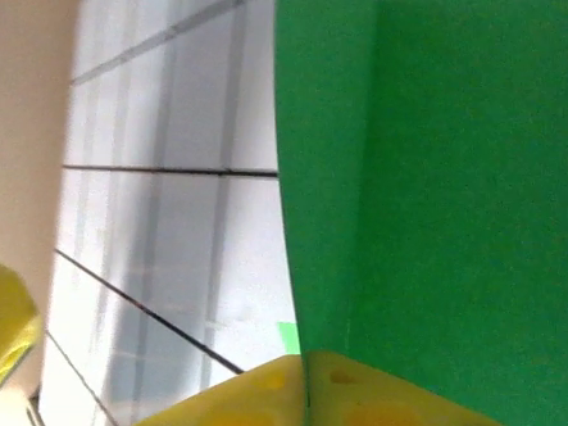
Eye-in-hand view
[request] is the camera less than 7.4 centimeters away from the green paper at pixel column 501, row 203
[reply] no
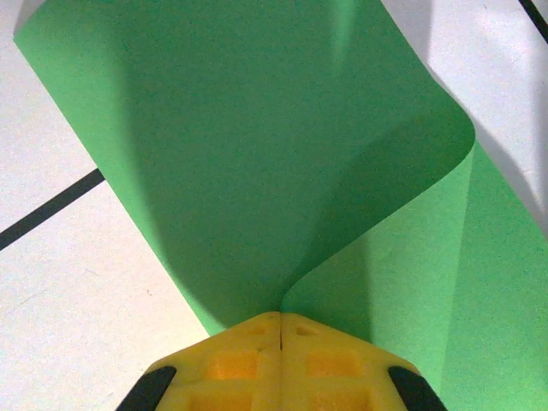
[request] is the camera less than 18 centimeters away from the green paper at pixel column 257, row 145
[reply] yes
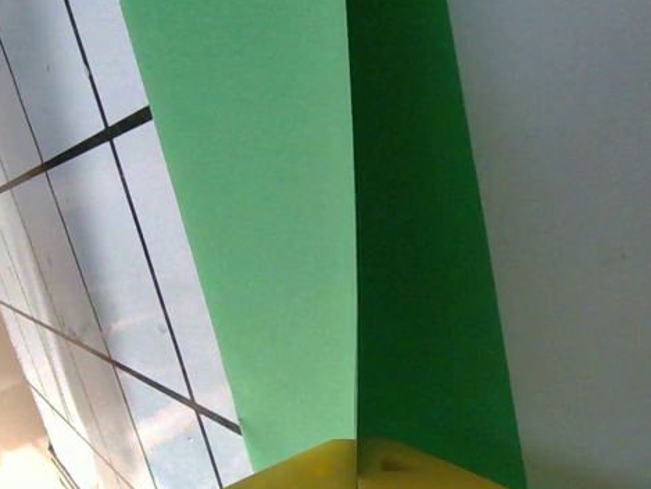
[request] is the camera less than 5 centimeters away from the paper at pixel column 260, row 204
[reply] no
